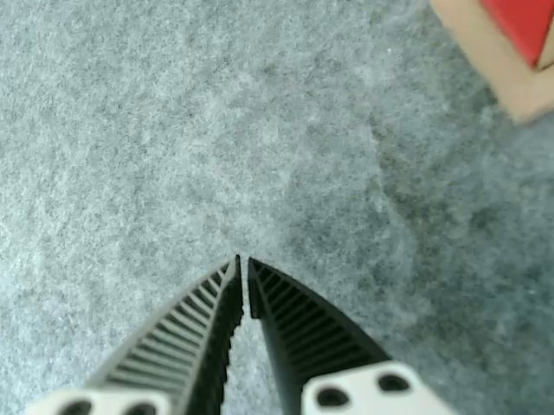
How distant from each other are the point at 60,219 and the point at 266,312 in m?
0.140

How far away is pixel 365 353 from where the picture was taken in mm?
85

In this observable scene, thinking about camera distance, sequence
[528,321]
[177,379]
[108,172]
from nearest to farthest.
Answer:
[177,379] < [528,321] < [108,172]

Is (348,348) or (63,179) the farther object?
(63,179)

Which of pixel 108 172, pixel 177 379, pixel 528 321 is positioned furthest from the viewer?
pixel 108 172

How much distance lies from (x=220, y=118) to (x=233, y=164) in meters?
0.021

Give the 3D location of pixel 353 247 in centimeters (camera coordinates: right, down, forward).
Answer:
(3.0, 1.6, 14.3)

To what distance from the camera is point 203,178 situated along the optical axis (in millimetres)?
167

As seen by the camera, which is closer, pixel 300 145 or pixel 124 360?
pixel 124 360

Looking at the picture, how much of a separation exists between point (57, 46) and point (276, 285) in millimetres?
186

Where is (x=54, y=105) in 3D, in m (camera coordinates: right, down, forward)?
(-0.112, -0.052, 0.205)

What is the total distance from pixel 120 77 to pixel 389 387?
0.582 ft

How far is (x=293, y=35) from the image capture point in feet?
0.521

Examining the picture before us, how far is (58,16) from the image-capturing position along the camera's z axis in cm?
21.2

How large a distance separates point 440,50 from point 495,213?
0.195 ft

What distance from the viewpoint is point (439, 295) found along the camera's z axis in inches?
5.18

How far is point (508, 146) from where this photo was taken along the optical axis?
0.421 ft

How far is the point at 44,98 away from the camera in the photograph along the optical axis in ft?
0.684

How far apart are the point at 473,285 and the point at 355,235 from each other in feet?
0.134

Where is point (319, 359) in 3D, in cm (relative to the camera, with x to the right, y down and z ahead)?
(1.1, 3.4, 8.5)

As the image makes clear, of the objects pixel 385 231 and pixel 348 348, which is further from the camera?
pixel 385 231

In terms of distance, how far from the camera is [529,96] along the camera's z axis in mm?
126

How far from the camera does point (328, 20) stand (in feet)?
0.507
